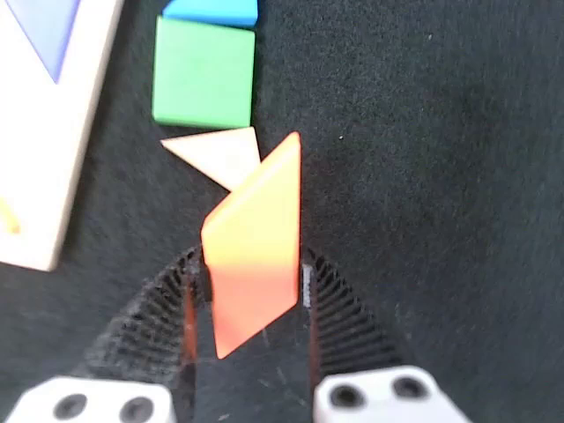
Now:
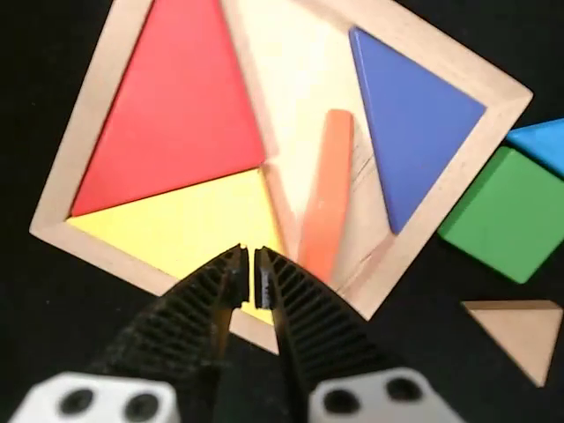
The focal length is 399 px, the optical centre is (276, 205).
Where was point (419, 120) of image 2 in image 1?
out of view
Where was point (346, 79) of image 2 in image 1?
out of view
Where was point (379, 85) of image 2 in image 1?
out of view
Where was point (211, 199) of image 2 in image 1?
out of view
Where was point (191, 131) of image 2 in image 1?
out of view
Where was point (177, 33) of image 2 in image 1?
out of view
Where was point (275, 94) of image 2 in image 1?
out of view
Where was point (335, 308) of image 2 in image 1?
on the gripper
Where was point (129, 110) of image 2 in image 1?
out of view
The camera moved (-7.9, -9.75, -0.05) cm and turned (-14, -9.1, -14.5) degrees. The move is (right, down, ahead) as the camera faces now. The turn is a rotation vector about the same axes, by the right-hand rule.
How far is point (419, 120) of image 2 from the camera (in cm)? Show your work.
In image 1: out of view, so can't triangulate
Estimated depth ≈ 12.9 cm
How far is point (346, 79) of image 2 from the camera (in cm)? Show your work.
In image 1: out of view, so can't triangulate
Estimated depth ≈ 13.1 cm
